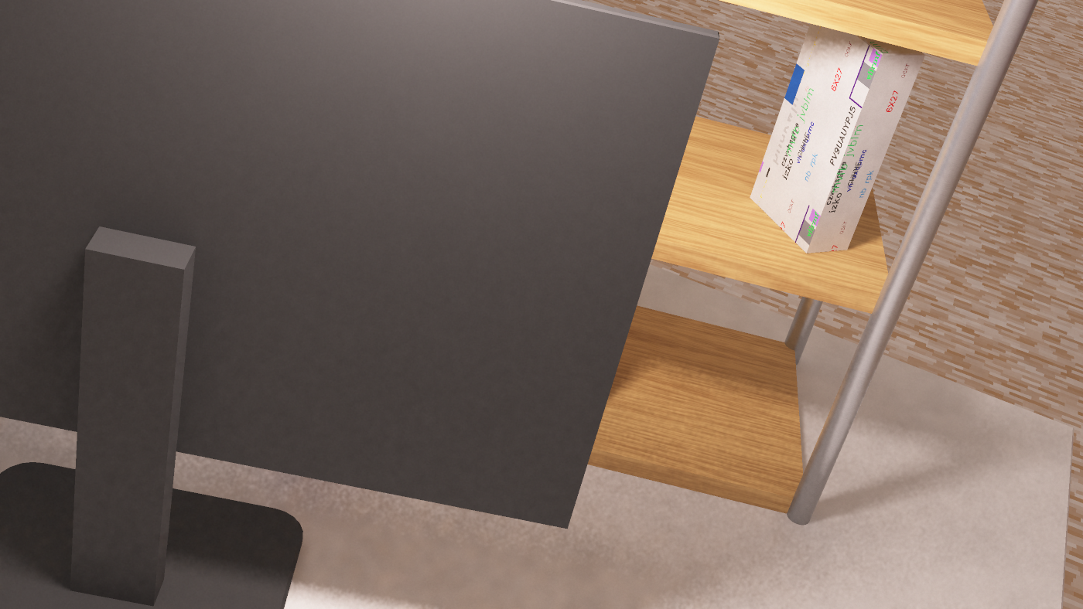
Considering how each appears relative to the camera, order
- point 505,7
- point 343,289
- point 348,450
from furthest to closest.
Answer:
point 348,450 > point 343,289 > point 505,7

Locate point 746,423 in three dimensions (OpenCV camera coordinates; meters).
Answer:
(0.179, 0.104, 1.223)

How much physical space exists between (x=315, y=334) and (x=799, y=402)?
60.6 cm

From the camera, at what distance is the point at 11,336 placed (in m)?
0.840

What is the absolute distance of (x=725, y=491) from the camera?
115.5cm

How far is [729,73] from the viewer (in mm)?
3498

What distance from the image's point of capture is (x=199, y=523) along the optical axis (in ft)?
3.258

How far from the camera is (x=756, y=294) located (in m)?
2.639

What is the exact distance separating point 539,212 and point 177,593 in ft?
1.248

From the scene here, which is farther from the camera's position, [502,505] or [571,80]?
[502,505]

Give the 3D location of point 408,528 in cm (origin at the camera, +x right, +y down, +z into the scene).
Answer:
(-10.0, 16.8, 104.9)

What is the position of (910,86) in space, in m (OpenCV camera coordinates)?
(0.266, -0.157, 1.007)

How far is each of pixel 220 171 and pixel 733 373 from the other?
637 millimetres

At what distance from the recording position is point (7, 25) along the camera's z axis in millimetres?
729

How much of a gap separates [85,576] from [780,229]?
568mm

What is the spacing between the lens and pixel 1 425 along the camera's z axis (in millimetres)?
1045

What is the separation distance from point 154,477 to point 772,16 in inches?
130.00

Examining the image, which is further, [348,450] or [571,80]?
[348,450]

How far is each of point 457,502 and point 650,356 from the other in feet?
1.372

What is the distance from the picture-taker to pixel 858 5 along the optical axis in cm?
93.2

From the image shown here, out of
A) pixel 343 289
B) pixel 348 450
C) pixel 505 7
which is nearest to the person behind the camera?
pixel 505 7

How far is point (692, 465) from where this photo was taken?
3.797 ft
